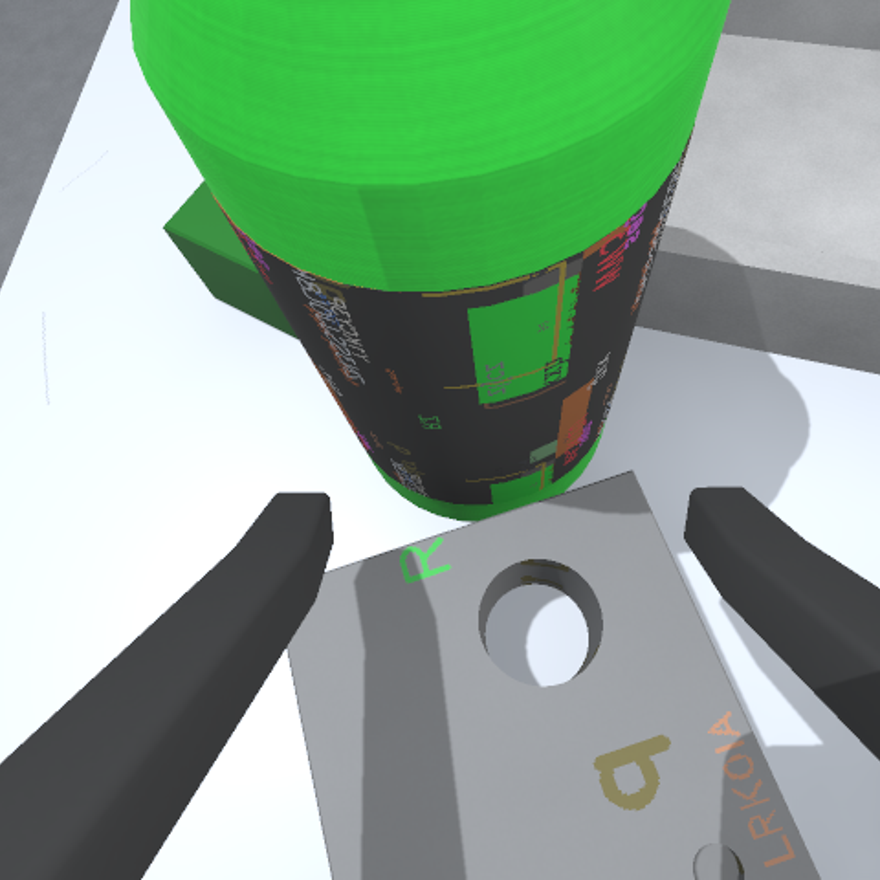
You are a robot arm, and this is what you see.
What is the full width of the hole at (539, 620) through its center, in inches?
1 in
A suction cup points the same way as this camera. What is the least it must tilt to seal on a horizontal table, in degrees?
24°
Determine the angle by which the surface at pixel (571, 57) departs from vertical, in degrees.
32°
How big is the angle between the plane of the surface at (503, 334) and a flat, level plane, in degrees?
90°
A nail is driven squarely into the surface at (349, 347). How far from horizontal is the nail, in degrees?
0°
